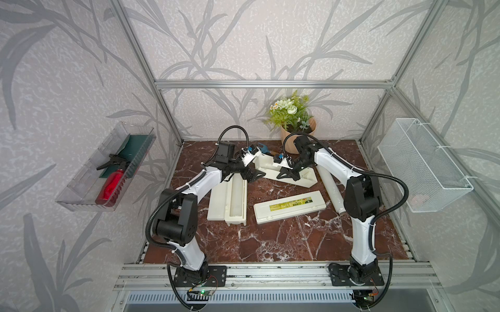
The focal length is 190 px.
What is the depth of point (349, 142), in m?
1.219
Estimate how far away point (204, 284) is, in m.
0.727
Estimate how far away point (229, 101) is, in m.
1.060
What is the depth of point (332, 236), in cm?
85.3
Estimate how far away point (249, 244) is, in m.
0.837
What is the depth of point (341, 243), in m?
0.836
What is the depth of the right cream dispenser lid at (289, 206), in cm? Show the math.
Edges: (287, 197), (291, 216)
True size: about 9.2 cm
Apparent size = sqrt((291 - 287)^2 + (216 - 197)^2) = 19 px
Distance = focal length * true size / apparent size = 190 * 9.2 / 19 = 92.0 cm
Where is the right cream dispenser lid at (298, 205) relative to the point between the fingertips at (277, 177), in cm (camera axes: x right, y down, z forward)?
9.9, 13.1, 1.5
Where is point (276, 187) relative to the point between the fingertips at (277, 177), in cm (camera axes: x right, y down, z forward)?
0.4, 6.4, 11.4
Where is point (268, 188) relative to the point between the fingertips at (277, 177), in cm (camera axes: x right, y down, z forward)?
-3.7, 6.9, 11.1
